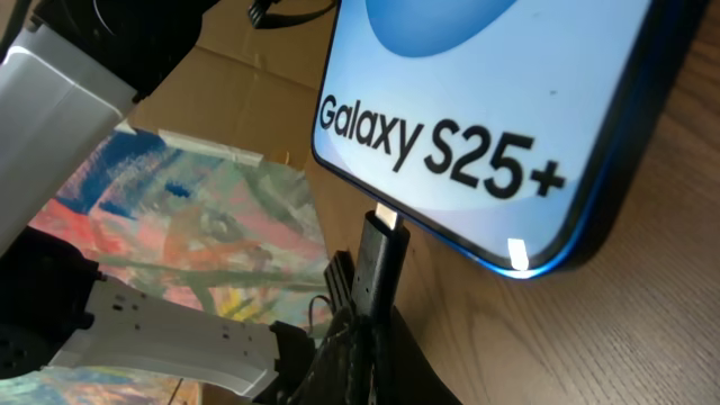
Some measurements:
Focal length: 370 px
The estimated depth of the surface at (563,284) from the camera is 30.3 centimetres.
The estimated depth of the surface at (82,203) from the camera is 85.9 centimetres.
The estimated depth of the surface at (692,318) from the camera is 22.9 centimetres.
